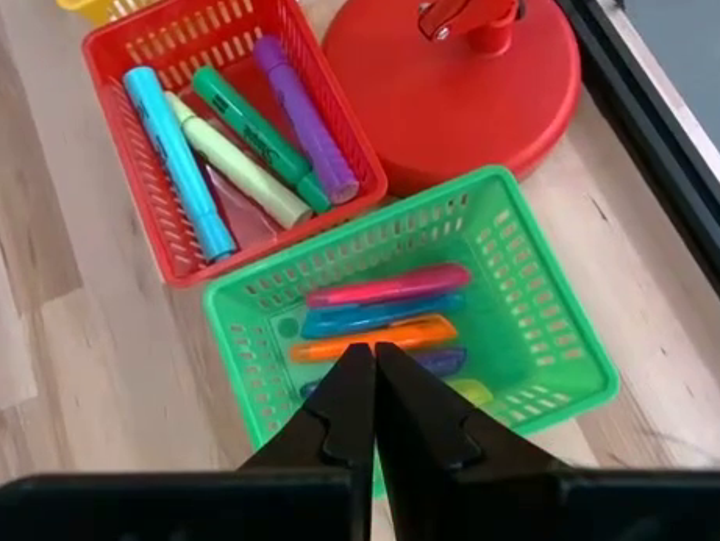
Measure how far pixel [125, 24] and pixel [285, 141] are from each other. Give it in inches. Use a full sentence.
As the crow flies, pixel [125, 24] to pixel [285, 141] is 4.1 inches.
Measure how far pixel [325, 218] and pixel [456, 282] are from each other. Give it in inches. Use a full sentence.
As the crow flies, pixel [325, 218] to pixel [456, 282] is 3.3 inches.
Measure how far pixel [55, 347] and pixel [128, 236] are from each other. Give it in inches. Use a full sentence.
As the crow flies, pixel [55, 347] to pixel [128, 236] is 3.0 inches.
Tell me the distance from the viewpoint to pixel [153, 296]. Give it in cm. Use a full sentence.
From the lens, pixel [153, 296] is about 28.7 centimeters away.
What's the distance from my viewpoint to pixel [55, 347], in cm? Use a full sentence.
Looking through the camera, pixel [55, 347] is about 28.1 centimeters away.
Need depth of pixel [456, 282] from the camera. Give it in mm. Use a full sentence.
Pixel [456, 282] lies at roughly 271 millimeters from the camera.
